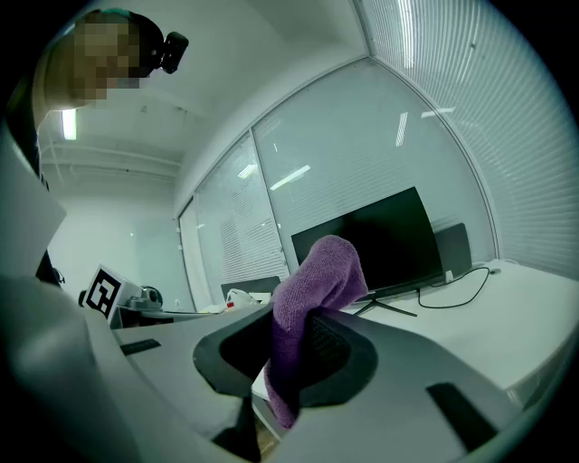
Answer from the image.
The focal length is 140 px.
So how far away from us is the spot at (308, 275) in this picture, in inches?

Around 3.7 inches

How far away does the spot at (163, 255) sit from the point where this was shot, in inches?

Around 76.2 inches

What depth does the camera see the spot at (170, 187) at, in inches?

Around 91.4 inches

